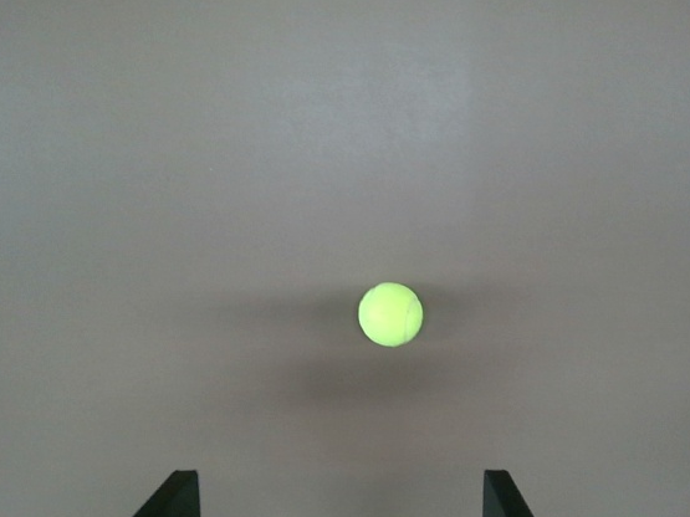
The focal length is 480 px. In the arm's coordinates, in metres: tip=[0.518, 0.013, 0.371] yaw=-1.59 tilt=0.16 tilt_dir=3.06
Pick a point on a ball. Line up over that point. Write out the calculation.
Ball: pixel (391, 313)
Going straight down, the gripper lands at: (367, 269)
Error right in the picture ≈ 0.025 m
Error up in the picture ≈ -0.036 m
Picture right, in the arm's axes = (cos(yaw), sin(yaw)) = (cos(-1.59), sin(-1.59)) = (-0.019, -1.000)
Picture up, in the arm's axes = (-sin(yaw), cos(yaw)) = (1.000, -0.019)
Move = error right * picture right + error up * picture up = 0.025 * (-0.019, -1.000) + (-0.036) * (1.000, -0.019) = (-0.036, -0.024) m
Goal = tip + move = (0.518, 0.013) + (-0.036, -0.024) = (0.482, -0.011) m
Length of the move = sqrt((-0.036)^2 + (-0.024)^2) = 0.043 m
Lined up before moving (within 0.02 m)? 0.043 >= 0.02, so no
